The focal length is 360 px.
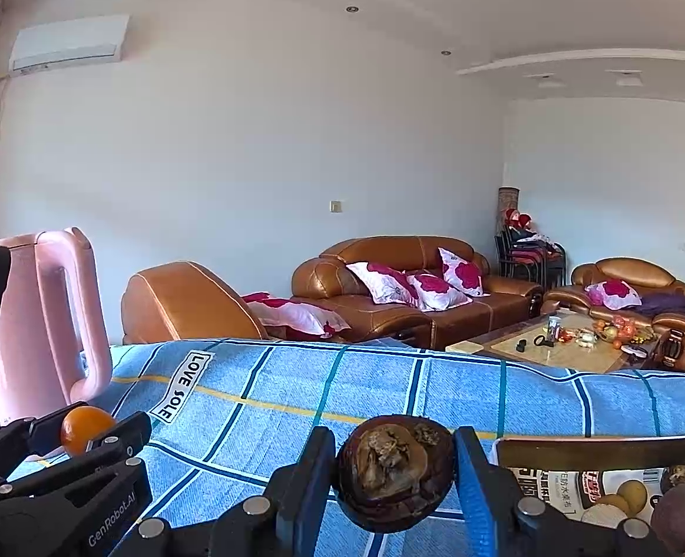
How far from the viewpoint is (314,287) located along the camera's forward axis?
95.78 inches

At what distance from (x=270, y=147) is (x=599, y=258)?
11.507 feet

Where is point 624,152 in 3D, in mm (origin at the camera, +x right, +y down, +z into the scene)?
(3041, -1604, 3003)

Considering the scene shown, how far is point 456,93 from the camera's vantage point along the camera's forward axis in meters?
3.565

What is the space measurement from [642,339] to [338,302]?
1.829 metres

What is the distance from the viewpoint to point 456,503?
0.685 ft

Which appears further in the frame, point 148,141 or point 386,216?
point 386,216

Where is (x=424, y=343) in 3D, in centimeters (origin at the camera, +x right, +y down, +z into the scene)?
(47.7, 37.5, 205.2)

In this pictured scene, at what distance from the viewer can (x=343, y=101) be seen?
9.061 ft

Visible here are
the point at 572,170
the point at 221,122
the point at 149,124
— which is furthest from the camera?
the point at 572,170

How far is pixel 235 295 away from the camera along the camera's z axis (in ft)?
3.881

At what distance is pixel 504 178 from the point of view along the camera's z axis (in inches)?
166.62

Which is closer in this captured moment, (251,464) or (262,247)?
(251,464)

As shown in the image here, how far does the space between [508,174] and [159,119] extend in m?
3.953

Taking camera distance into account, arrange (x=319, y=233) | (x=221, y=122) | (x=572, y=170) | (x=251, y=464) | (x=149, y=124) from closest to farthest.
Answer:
(x=251, y=464)
(x=149, y=124)
(x=221, y=122)
(x=319, y=233)
(x=572, y=170)

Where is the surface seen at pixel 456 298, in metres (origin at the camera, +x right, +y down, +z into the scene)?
(0.818, 0.134, 2.529)

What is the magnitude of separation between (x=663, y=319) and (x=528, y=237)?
5.699 ft

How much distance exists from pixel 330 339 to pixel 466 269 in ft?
6.233

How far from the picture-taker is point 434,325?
6.977ft

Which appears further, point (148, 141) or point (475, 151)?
point (475, 151)

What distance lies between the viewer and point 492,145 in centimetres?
403.4

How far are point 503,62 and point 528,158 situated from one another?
1.351 m

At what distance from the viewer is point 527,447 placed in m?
0.210
